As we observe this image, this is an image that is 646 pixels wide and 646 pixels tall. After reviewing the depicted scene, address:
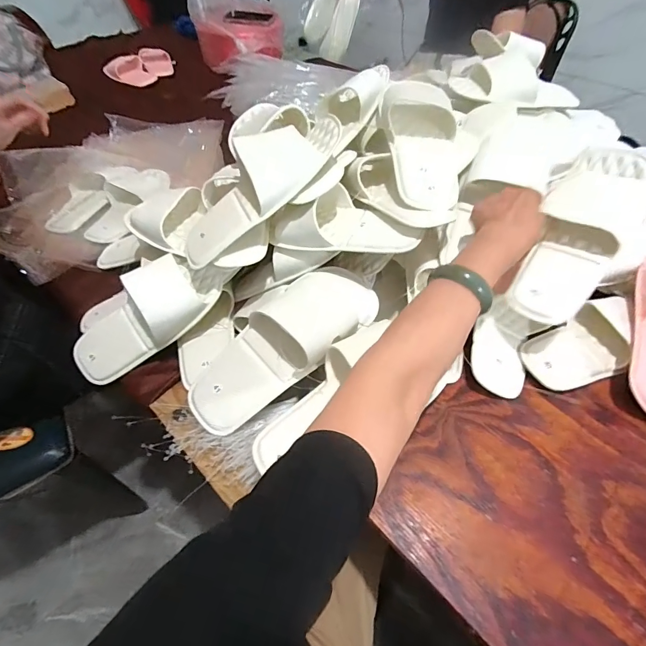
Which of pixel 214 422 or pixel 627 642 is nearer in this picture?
pixel 627 642

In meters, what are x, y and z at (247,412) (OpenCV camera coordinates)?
(-0.095, 0.114, 0.488)

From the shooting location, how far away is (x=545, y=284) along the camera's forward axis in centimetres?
46.5

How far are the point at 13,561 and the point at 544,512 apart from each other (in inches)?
50.48

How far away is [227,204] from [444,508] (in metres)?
0.46

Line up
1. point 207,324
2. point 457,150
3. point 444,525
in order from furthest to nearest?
point 207,324, point 457,150, point 444,525

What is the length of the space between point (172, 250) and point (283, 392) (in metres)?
0.27

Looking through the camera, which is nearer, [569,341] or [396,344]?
[396,344]

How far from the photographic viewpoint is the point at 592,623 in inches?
13.30

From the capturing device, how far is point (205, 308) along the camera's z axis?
555mm

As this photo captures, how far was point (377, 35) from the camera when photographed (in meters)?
2.35

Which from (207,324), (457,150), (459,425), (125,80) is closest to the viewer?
(459,425)

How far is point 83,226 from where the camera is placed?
0.76 metres

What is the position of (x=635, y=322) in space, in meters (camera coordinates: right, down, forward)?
(0.402, -0.001, 0.495)

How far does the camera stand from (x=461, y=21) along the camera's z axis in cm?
127.7

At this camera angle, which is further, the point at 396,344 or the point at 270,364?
the point at 270,364

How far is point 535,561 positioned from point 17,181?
87.5 centimetres

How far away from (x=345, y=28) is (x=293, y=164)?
1.45m

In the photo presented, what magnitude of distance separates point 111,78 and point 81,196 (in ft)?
2.27

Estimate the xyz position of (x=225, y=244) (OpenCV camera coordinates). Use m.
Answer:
(-0.129, -0.104, 0.508)

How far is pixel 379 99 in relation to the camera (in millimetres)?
566

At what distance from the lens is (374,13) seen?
2274 millimetres

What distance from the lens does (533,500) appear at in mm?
404
